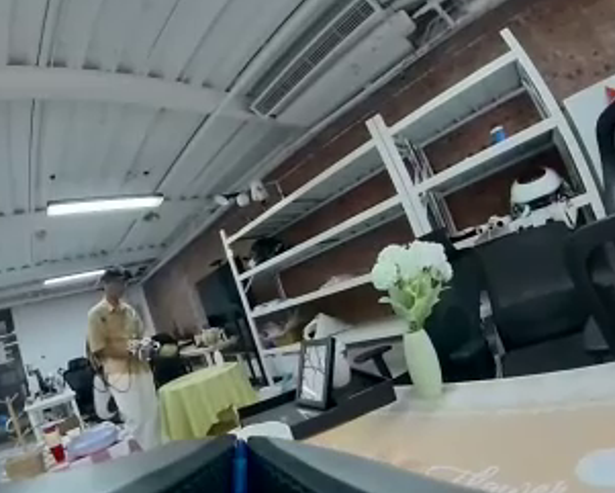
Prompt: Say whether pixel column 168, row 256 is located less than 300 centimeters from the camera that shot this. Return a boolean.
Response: False

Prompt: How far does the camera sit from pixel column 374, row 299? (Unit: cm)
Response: 279.2 centimeters

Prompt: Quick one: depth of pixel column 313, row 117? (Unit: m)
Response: 2.907 meters

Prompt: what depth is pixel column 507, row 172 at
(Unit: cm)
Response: 211.7 centimeters

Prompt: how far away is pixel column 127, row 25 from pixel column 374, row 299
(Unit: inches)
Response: 110.6 inches

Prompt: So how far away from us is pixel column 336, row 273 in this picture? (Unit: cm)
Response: 311.9 centimeters

